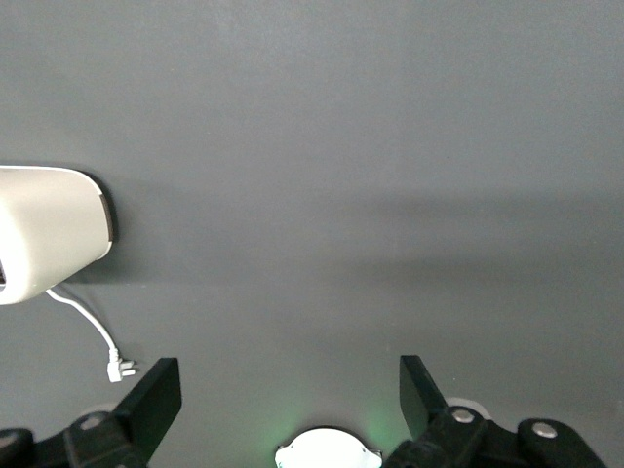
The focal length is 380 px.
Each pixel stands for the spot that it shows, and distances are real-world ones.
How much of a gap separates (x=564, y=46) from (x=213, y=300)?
55.4 cm

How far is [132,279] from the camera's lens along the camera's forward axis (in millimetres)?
574

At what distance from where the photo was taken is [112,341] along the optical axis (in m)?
0.62

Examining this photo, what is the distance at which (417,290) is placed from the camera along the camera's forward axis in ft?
1.76

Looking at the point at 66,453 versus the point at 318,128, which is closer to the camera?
the point at 66,453

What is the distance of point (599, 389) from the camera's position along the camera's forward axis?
569 mm

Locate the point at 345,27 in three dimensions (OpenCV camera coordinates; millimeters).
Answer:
(35, -241, 430)

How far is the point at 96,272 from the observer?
574 mm

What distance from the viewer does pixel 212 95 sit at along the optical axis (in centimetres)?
46.9

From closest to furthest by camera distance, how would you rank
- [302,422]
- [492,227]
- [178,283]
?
[492,227] < [178,283] < [302,422]

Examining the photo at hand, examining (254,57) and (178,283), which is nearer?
(254,57)

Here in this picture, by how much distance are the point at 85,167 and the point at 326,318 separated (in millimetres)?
401

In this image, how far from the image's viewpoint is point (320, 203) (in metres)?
0.51

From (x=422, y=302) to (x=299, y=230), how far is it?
0.21 metres

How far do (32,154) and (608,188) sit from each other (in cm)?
75.9

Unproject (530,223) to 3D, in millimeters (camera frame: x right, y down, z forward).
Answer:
(282, -19, 490)

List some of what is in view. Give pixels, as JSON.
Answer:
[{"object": "white cord", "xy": [100, 327]}]

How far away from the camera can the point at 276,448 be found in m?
0.67
